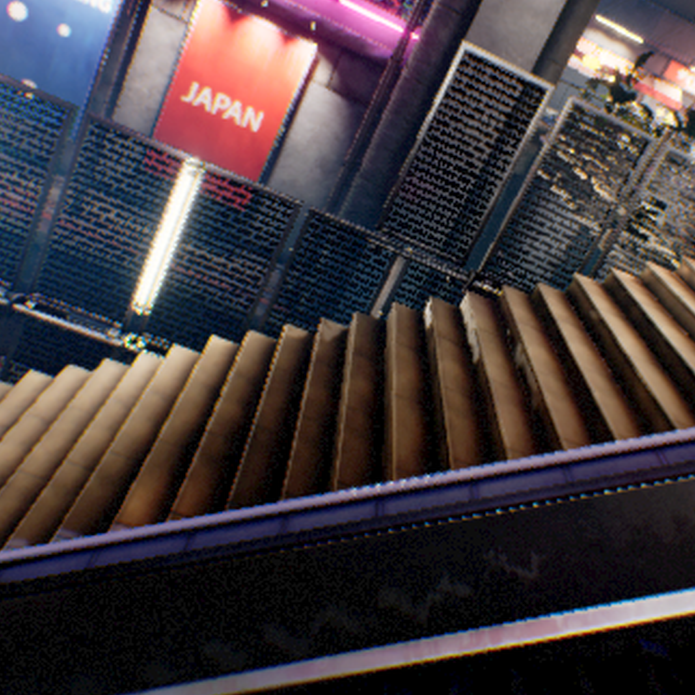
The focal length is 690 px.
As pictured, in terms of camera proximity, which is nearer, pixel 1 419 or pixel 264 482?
pixel 264 482

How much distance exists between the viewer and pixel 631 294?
7.08 metres

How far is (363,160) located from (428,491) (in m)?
12.3

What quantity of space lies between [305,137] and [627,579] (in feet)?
47.6

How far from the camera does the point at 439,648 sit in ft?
14.3

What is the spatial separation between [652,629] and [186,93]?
1486 cm

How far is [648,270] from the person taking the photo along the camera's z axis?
300 inches

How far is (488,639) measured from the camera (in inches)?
170

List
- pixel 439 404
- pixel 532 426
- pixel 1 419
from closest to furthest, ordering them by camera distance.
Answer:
1. pixel 532 426
2. pixel 439 404
3. pixel 1 419

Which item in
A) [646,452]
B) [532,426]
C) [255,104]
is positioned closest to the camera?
[646,452]

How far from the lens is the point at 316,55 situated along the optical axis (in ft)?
51.7

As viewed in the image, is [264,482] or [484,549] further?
[264,482]

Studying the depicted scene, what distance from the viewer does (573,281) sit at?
783 centimetres

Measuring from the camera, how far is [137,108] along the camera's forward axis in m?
16.7

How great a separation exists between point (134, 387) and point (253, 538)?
429cm

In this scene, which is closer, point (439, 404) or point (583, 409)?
point (583, 409)

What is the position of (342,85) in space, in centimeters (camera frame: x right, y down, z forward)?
(-11, -635, 1604)

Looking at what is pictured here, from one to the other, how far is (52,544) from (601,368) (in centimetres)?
451

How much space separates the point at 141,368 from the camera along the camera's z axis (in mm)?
8383

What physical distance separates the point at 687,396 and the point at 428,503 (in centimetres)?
288

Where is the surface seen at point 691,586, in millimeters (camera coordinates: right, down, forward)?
(2058, 1393, 4124)

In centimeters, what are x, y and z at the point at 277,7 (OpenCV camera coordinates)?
(-160, -782, 1518)

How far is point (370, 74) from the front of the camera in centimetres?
1588
